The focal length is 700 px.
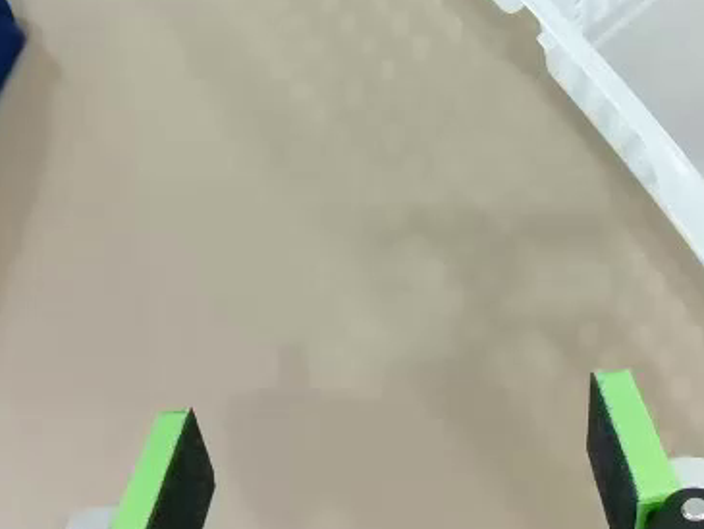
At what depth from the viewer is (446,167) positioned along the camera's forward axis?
0.808 ft

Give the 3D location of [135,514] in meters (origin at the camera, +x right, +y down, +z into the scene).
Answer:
(-0.036, 0.042, 0.109)

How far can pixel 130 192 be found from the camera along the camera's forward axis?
10.67 inches

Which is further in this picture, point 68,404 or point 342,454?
point 68,404

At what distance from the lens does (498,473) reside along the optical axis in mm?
240

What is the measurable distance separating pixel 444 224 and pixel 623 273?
0.217 ft

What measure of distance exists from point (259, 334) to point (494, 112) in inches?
4.66

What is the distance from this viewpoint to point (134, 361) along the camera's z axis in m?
0.27

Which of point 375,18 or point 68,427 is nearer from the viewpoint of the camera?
point 375,18

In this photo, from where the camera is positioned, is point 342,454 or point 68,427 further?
point 68,427

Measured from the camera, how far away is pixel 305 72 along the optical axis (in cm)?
25.8

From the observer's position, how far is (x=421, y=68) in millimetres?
249

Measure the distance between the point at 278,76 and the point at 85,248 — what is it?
0.348ft

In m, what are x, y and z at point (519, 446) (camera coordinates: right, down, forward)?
(0.060, 0.065, 0.239)

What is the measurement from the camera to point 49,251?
27.9cm

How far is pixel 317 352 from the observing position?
0.25 meters

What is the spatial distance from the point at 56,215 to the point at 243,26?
0.11 meters

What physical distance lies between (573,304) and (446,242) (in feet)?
0.16

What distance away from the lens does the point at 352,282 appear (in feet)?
0.83

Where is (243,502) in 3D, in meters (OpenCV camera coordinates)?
(-0.041, 0.093, 0.259)
